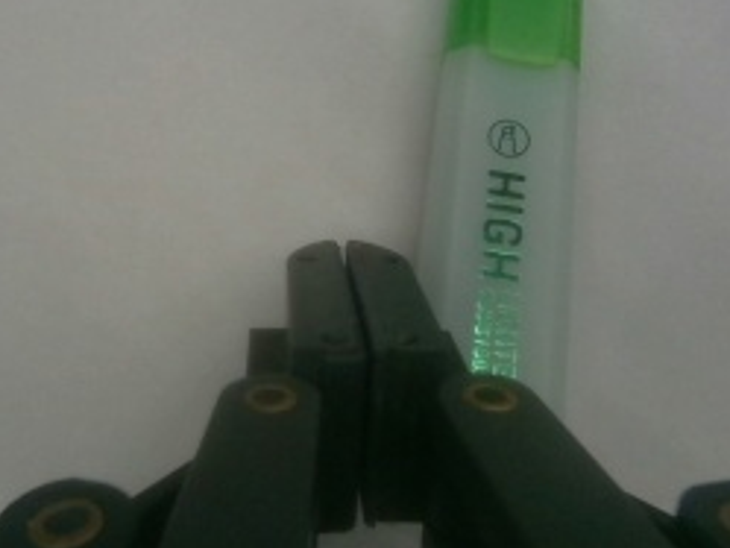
Question: Can you tell if the green highlighter at (511, 147) is more than 24 centimetres away from the camera?
Answer: no

Question: What distance separates the green highlighter at (511, 147) from the point at (186, 16), in centimetres? Just the number.
Answer: 7.3

Question: Would you say the point at (370, 86) is behind the point at (435, 514), depth-wise, from the camera's view?
Answer: yes

Question: Under 6.4 centimetres from the camera, the point at (452, 45)?
Answer: no

Question: What's the distance to the point at (403, 265) from the camera position, in centimetres? Just the number.
Answer: 9.4

Question: Compute the depth of the point at (406, 153) in camera coordinates. Give it in centimetres. Just the number.
Answer: 12.8

